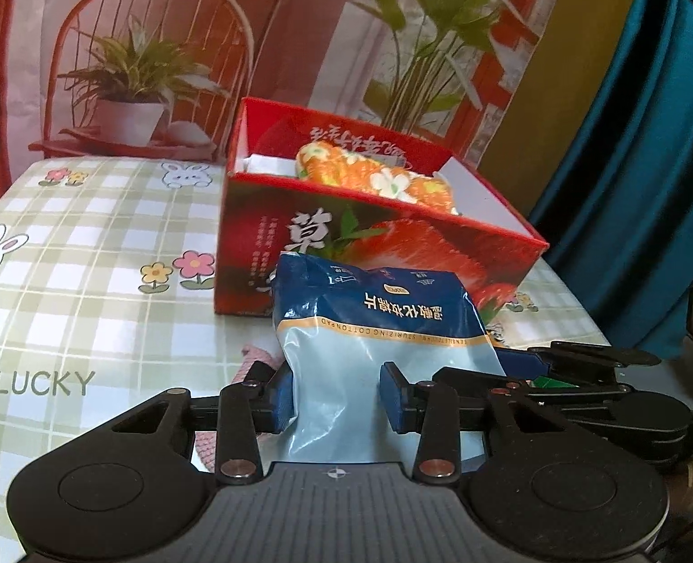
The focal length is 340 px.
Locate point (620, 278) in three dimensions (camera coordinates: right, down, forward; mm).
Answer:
(531, -11, 497)

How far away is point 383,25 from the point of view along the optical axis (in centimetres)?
45.7

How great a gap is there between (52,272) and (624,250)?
2.791 ft

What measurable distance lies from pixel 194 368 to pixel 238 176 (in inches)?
5.44

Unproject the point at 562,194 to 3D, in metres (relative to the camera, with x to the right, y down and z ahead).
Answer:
(0.565, -0.229, 0.734)

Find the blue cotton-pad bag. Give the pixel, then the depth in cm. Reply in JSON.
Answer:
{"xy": [380, 326], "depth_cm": 16.9}

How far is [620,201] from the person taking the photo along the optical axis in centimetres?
50.1

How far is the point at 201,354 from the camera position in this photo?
234mm

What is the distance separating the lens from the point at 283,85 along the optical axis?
0.508 meters

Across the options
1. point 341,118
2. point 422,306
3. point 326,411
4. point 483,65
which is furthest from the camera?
point 483,65

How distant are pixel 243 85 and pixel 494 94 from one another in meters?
0.487

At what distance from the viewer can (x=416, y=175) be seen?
36.9cm

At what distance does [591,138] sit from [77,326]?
1.011m

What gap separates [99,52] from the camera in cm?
36.5

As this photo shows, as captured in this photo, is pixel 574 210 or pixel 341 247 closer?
pixel 341 247

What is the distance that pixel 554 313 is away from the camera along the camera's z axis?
0.467 meters

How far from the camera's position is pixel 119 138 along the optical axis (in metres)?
0.486

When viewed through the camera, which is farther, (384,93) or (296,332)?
(384,93)
